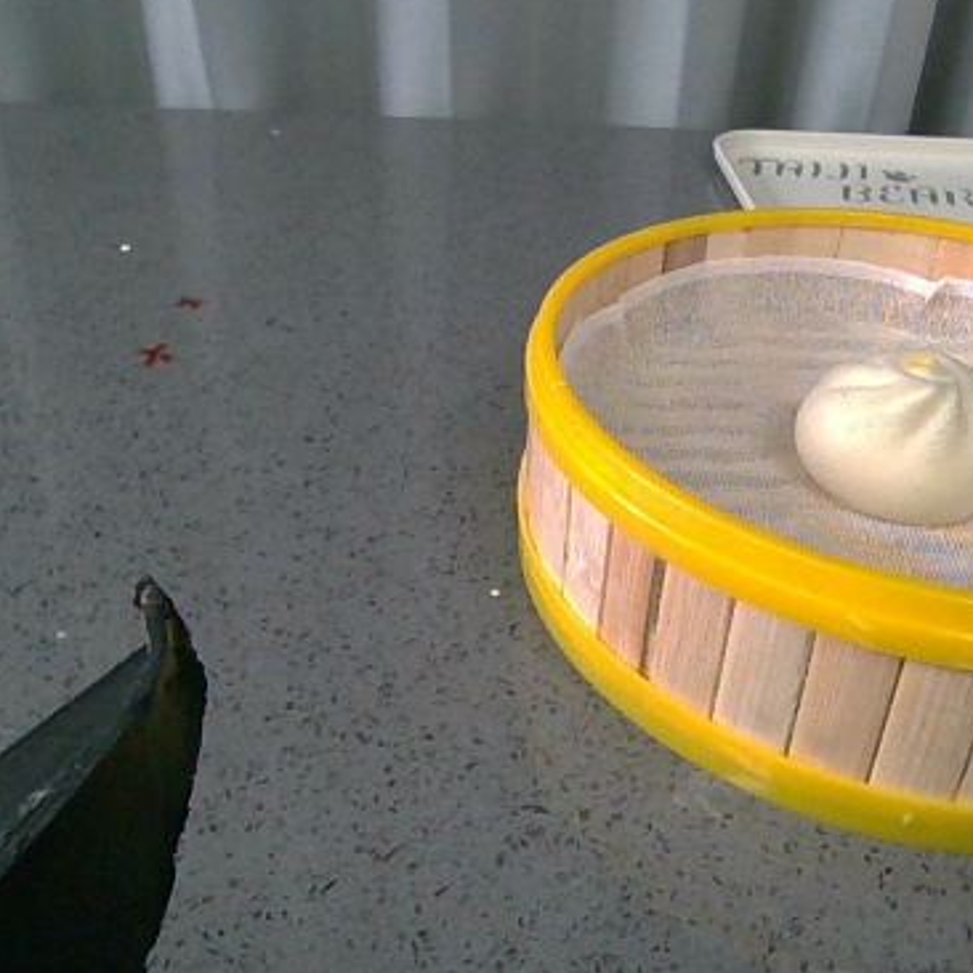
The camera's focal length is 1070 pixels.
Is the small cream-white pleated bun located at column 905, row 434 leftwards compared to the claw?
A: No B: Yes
A
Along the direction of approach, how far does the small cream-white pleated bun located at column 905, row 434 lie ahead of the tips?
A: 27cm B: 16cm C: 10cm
B
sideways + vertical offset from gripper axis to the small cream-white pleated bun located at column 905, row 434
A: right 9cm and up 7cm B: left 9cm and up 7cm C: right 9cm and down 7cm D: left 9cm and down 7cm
C
